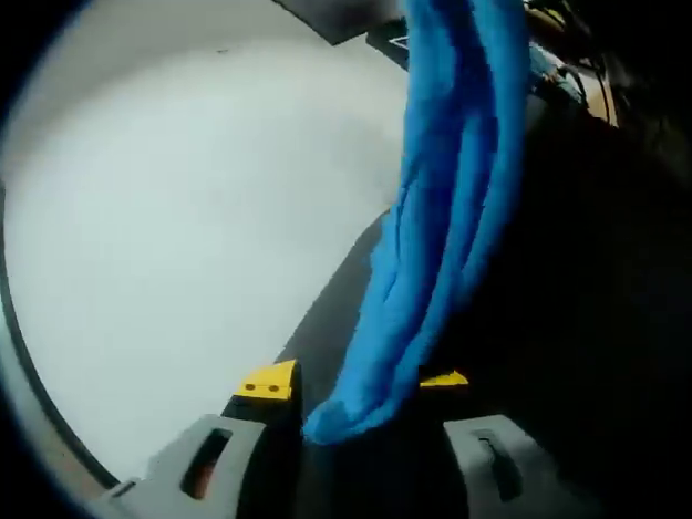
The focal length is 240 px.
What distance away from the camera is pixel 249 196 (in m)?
0.694

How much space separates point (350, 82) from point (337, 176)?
1.144m

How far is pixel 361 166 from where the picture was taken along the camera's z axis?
1.029m

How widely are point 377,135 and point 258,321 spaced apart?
1174mm

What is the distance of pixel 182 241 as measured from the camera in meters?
0.534

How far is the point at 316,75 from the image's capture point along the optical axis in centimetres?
124.9

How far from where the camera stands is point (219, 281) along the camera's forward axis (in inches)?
21.87

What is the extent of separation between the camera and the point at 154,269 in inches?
18.34

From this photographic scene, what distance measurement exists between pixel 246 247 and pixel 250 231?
0.175ft

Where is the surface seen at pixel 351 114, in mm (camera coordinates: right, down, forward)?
(27, -855, 1192)

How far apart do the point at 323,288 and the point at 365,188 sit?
1.652 ft

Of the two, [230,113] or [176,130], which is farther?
[230,113]

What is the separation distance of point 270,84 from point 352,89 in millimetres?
676

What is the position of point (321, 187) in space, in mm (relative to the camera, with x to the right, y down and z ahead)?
(-93, -272, 856)

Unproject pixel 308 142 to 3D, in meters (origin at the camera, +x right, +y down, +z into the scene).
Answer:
(-0.167, -0.511, 0.923)

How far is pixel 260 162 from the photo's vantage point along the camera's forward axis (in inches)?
30.09

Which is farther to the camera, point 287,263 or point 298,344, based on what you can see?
point 287,263

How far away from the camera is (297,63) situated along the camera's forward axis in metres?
1.236

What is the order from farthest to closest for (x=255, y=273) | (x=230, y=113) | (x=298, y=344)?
(x=230, y=113) > (x=255, y=273) > (x=298, y=344)

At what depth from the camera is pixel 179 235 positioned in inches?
21.12

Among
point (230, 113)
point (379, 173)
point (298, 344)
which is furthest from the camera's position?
point (379, 173)

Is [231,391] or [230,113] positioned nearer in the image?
[231,391]

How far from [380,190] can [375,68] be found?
1794 mm
